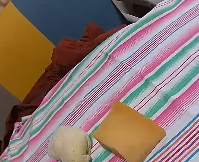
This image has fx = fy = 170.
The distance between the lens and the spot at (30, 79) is 89.0 cm.
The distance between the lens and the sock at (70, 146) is 21.0 cm.
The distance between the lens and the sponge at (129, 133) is 17.0 cm.
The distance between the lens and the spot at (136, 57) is 29.8 cm.
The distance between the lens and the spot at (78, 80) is 36.5 cm.
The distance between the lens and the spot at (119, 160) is 19.2 cm.
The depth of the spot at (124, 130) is 17.6 cm.
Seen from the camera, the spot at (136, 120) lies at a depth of 17.9 cm.
